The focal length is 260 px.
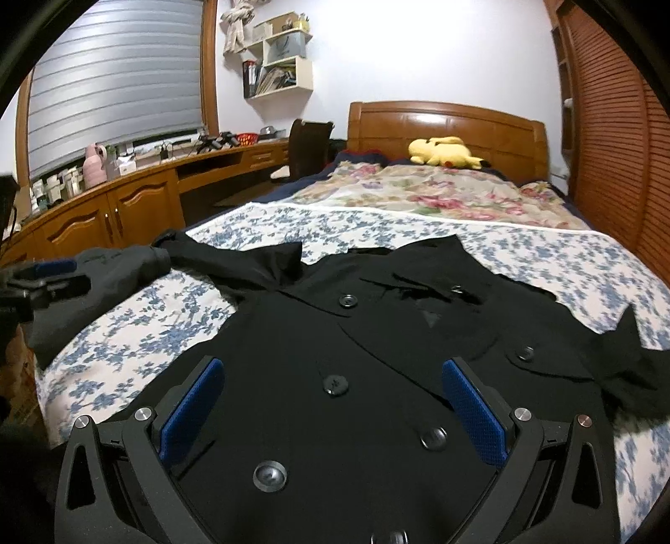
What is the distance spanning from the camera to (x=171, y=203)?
41.61 inches

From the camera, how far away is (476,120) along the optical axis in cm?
135.1

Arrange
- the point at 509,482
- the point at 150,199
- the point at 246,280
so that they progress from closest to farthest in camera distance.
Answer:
the point at 509,482 < the point at 246,280 < the point at 150,199

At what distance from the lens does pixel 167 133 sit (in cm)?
122.8

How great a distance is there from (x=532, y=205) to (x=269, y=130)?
199.8cm

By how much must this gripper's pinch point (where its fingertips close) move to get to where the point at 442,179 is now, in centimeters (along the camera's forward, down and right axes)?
(117.4, -64.3, 58.7)

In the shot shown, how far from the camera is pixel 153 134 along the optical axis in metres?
1.146

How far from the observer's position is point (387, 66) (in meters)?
1.406

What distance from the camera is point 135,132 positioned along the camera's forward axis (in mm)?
1026

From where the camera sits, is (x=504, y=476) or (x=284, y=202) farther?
(x=284, y=202)

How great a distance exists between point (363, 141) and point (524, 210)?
1303 millimetres

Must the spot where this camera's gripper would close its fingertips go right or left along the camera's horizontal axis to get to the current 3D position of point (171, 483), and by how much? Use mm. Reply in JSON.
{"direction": "left", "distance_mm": 40}

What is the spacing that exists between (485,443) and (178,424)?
0.336ft

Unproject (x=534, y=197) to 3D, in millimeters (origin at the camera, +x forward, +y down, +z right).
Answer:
(1085, -496, 1082)

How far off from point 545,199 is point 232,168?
1823 millimetres

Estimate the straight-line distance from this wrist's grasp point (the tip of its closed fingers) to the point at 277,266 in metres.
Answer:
0.253

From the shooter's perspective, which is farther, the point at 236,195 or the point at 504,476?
the point at 236,195

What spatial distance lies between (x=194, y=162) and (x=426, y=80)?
162.1cm

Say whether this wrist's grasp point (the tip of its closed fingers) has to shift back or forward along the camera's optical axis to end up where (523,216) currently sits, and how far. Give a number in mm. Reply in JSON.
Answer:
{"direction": "forward", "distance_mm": 627}

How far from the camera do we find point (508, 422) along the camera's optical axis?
0.207ft

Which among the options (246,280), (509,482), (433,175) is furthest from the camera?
(433,175)

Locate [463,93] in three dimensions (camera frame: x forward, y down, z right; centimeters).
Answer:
(131.5, -136.5, 88.9)

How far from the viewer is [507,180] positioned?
128.7 centimetres

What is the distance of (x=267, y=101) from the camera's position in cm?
179.8

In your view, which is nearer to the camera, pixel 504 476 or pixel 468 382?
pixel 504 476

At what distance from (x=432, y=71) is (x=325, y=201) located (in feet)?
4.746

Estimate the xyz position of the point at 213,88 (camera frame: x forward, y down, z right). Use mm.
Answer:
(1360, -1457, -888)
